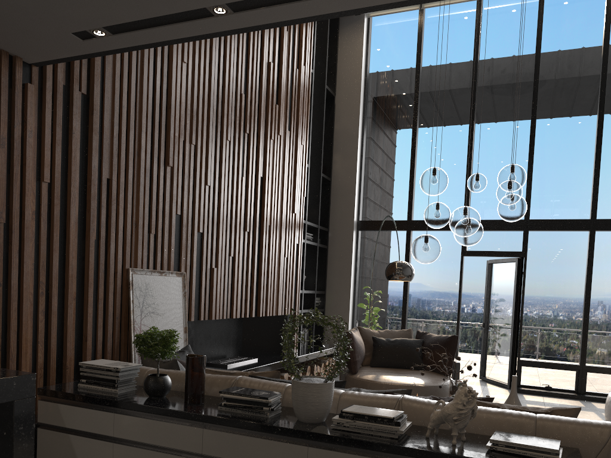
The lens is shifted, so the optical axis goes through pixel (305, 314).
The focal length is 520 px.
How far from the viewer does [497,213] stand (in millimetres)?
7843

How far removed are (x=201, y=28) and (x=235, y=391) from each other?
1.86 m

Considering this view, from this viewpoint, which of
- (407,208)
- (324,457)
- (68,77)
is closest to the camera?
(324,457)

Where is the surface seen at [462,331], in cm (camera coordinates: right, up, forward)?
(377, -43, 1252)

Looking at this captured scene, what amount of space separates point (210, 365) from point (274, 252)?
163cm

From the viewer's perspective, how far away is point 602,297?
7339 millimetres

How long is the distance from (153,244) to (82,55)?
1607 millimetres

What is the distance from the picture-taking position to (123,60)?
3.88 meters

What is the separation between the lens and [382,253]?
28.0 feet

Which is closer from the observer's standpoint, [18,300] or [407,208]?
[18,300]

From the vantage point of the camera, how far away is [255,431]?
253 cm

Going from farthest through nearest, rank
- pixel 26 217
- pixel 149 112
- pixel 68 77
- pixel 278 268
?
pixel 278 268
pixel 149 112
pixel 68 77
pixel 26 217

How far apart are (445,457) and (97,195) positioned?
2981mm

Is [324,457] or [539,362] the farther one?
[539,362]

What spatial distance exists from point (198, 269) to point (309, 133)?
3606 mm

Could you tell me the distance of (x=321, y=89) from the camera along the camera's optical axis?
26.5ft

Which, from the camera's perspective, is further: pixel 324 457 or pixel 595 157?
pixel 595 157

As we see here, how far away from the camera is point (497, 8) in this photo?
7.77 m

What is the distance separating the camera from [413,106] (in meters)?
8.17

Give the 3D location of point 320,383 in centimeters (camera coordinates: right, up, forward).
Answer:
(7, -34, 256)

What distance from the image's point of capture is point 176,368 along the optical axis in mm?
3423

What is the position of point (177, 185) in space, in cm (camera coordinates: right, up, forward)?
(-112, 113, 458)

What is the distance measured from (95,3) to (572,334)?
719 centimetres
